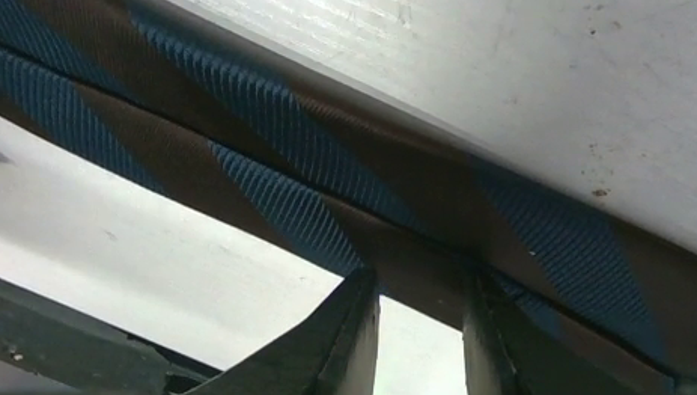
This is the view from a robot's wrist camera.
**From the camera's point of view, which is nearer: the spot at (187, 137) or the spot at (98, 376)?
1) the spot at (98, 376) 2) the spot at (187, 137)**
2) the spot at (187, 137)

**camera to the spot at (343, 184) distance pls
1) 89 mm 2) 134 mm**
2) 134 mm

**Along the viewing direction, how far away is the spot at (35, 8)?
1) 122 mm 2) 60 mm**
1) 122 mm

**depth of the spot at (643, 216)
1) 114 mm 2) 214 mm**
1) 114 mm

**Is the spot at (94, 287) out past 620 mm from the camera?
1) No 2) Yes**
1) No

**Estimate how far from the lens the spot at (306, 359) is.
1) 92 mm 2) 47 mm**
1) 92 mm

